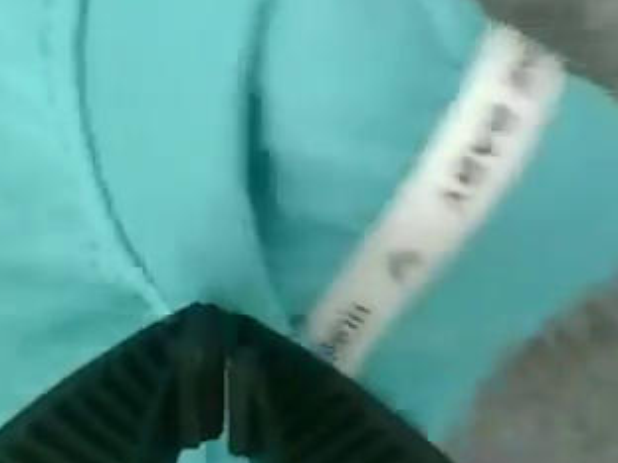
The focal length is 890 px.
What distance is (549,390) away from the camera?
0.487 feet

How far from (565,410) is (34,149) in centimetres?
9.4

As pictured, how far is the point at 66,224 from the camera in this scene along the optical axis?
0.400 ft

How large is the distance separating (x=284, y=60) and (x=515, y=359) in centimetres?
6.5

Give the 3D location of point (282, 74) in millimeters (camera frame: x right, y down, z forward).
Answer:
(-3, -20, 111)

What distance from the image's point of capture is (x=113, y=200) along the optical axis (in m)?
0.119

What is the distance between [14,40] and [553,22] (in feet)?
0.236

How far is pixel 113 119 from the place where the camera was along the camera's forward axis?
11.5cm

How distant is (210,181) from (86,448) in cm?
3.7

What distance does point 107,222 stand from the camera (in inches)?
4.75

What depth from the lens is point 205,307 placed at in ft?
0.410

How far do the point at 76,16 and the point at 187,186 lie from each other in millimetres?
26

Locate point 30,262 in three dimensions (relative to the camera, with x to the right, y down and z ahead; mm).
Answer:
(-39, 4, 124)

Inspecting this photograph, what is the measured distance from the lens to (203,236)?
0.120 metres

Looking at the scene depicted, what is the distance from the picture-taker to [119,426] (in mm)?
104

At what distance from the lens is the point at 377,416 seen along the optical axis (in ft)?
0.352

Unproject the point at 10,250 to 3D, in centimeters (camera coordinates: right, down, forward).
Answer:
(-4.1, 0.3, 12.3)

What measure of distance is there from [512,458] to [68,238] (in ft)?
0.271
